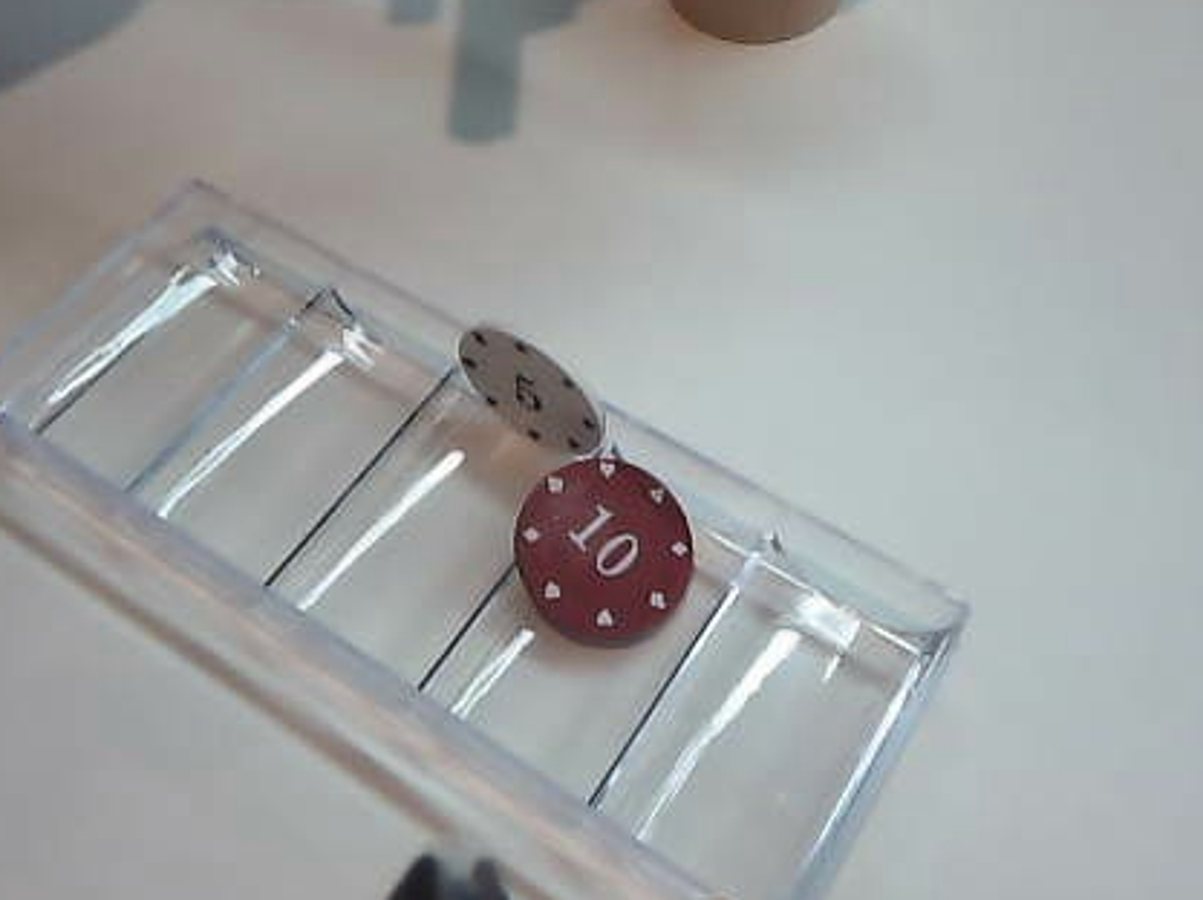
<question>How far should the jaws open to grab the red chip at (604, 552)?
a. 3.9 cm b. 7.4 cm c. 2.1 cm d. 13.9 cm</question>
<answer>a</answer>
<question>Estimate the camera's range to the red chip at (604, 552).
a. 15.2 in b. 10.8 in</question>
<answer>b</answer>
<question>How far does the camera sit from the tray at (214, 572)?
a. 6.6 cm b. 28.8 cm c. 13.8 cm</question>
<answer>b</answer>
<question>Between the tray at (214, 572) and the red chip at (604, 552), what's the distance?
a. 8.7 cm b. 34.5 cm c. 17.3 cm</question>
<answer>a</answer>
